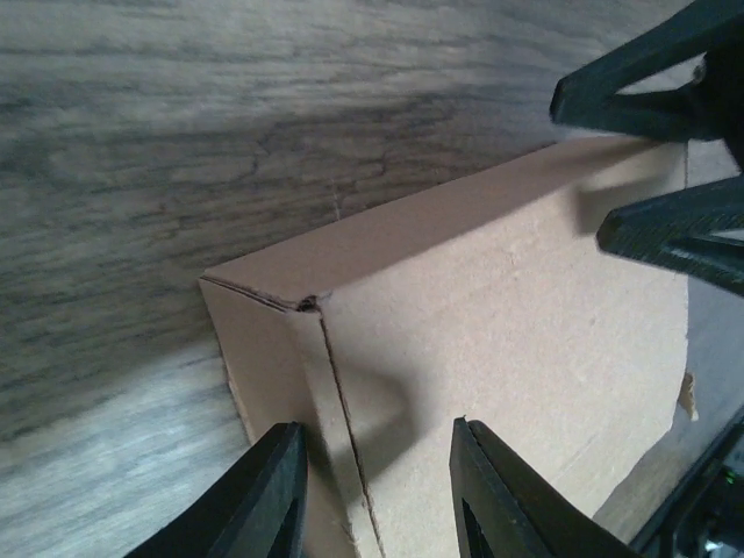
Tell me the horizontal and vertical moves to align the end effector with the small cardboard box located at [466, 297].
Right by 2.0 centimetres / up by 2.5 centimetres.
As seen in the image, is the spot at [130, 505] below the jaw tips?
Yes.
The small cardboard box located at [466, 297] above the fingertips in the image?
Yes.
